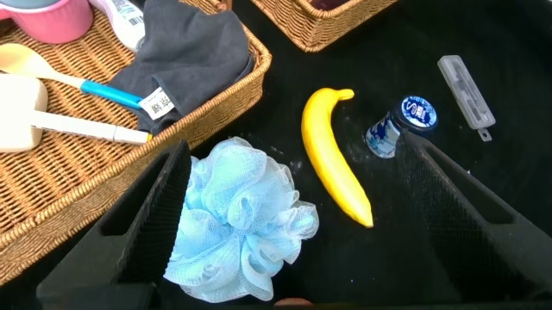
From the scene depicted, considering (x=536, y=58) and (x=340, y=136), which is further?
(x=536, y=58)

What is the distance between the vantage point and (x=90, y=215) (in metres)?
0.27

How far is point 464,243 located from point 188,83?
0.28m

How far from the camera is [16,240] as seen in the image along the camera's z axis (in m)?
0.22

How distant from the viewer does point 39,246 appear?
25.0 cm

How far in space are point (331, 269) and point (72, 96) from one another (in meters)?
0.36

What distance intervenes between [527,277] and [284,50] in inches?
15.55

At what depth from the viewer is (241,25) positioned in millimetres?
314

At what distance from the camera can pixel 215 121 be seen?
0.32m

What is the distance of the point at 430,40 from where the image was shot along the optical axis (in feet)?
1.53

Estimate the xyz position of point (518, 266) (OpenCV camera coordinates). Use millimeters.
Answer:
(57, 26, 63)

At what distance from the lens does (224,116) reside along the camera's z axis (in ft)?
1.07

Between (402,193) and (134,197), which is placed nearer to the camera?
(134,197)

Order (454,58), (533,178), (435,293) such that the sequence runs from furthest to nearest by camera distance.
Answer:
(454,58) → (533,178) → (435,293)

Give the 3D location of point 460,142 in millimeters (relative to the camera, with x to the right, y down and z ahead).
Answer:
(273, -17, 397)

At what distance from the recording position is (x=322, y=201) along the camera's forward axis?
1.085ft

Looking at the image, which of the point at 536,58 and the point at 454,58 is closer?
the point at 454,58

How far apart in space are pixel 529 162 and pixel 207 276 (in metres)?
0.48

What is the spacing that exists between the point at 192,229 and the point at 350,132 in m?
0.25

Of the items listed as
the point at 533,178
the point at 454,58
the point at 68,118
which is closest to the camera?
the point at 68,118

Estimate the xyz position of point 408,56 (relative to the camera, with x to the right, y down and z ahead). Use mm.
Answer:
(222, -158, 446)

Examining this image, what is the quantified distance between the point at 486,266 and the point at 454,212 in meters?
0.02

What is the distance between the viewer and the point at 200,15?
11.93 inches
